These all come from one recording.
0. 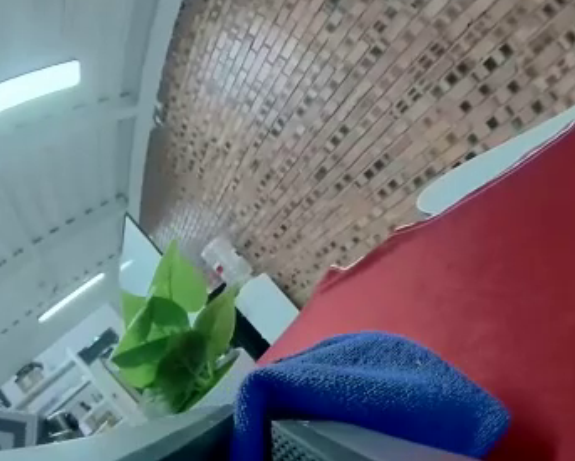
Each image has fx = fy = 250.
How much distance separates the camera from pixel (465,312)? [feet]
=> 0.7ft
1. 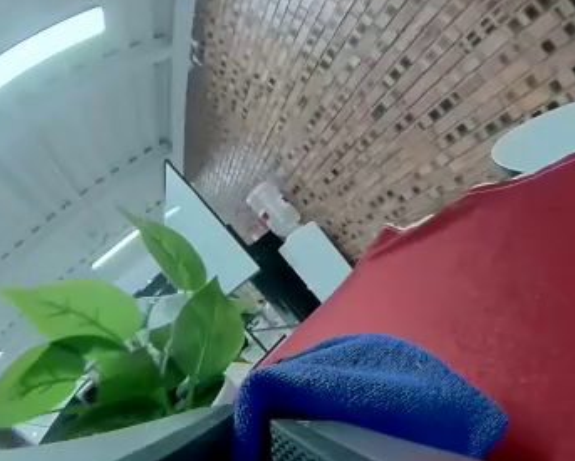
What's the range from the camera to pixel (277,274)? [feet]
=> 9.1ft
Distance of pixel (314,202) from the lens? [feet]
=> 7.6ft
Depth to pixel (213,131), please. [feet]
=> 8.9ft
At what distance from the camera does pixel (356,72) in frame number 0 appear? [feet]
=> 4.4ft
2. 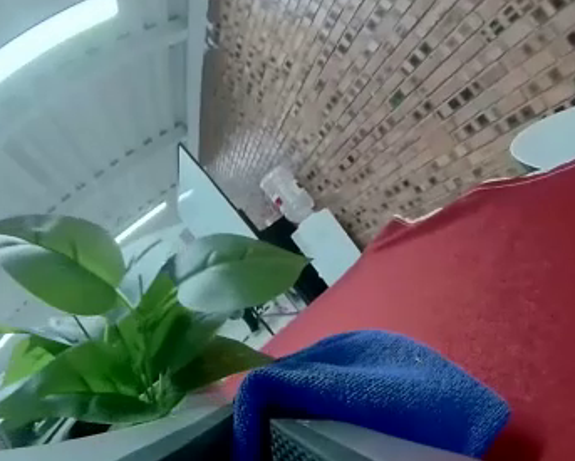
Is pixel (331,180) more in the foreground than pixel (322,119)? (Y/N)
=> N
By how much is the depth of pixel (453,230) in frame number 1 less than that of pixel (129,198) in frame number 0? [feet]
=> 10.4ft
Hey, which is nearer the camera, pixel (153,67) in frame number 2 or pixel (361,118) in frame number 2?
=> pixel (361,118) in frame number 2
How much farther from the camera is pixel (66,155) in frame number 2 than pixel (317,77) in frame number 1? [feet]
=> 3.1ft
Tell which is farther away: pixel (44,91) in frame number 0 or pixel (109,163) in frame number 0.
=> pixel (109,163) in frame number 0
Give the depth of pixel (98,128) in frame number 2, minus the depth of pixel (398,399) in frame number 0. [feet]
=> 8.4ft
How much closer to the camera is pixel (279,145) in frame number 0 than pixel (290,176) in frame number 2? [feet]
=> 1.7ft
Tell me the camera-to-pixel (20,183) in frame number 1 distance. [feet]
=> 6.7ft
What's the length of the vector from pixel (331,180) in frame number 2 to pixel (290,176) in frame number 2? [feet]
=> 1.2ft
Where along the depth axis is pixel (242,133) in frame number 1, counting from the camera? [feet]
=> 7.9ft
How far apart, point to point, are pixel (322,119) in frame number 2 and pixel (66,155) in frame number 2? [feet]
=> 10.0ft
